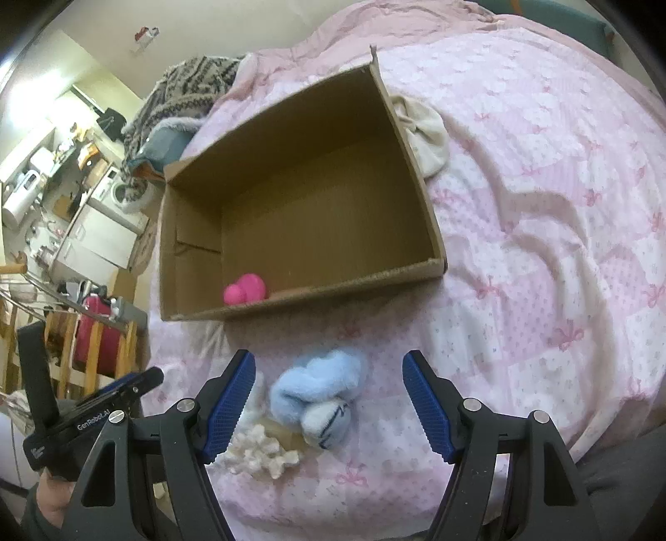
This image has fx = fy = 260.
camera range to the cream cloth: 26 cm
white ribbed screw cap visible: false
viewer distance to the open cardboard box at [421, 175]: 14 cm
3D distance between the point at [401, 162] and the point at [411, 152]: 11 cm
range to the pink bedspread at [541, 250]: 17 cm
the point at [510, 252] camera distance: 20 cm
